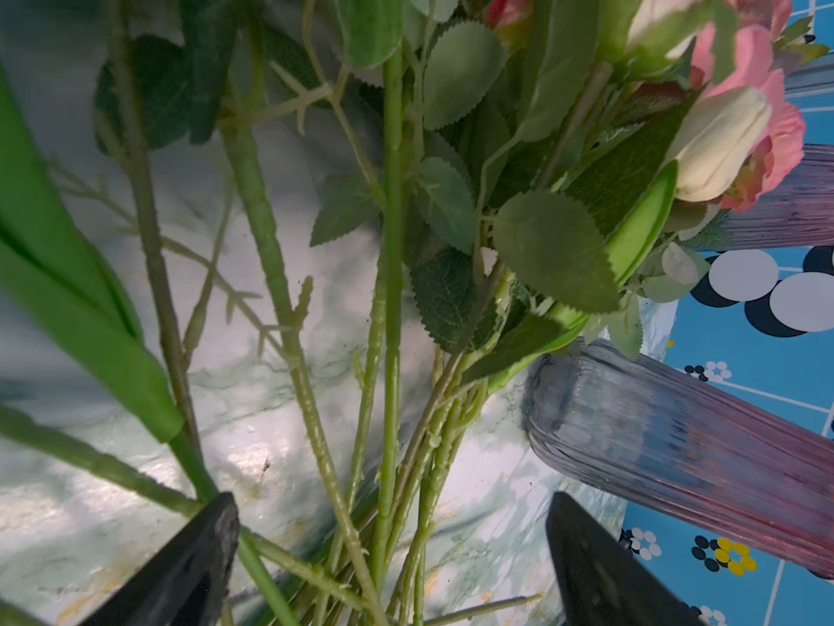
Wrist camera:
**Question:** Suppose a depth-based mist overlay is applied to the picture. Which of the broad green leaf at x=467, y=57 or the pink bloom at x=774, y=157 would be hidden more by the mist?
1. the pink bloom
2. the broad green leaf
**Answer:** 1.

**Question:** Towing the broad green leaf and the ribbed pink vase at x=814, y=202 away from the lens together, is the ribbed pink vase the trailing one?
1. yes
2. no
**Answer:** 2.

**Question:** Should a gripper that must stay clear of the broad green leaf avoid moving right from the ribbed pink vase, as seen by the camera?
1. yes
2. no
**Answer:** 2.

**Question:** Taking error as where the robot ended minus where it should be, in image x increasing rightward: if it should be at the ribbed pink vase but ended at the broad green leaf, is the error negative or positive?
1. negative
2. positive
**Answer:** 1.

